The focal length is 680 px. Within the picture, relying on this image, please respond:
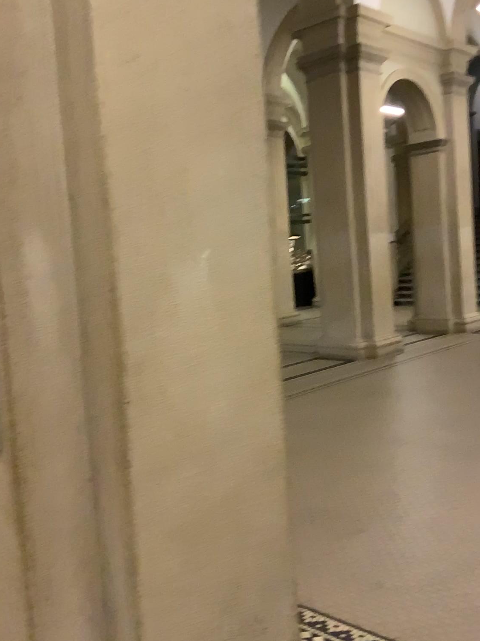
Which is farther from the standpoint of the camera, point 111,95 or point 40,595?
point 40,595

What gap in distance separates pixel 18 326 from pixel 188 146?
57cm

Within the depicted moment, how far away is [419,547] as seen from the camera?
11.4 feet

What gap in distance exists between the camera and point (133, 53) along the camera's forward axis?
1.50 meters

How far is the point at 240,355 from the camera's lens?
178cm

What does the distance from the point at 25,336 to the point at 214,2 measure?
94 cm

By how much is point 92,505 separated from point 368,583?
1940 millimetres

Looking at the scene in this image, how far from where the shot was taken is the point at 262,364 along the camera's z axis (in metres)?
1.83

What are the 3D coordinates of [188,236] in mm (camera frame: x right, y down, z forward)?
(-124, -202, 1632)

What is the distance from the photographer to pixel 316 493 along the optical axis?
425cm

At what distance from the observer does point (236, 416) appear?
5.81 feet

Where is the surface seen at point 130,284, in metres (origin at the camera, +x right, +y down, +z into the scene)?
(-0.24, -0.08, 1.52)

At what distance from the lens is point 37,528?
154 centimetres

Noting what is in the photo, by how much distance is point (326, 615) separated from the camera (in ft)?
9.60

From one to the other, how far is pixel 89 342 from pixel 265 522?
697 mm

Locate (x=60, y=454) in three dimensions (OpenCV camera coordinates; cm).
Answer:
(-40, 30, 156)

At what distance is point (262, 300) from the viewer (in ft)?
6.02

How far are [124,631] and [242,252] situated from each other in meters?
0.94

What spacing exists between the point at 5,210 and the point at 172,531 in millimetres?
820
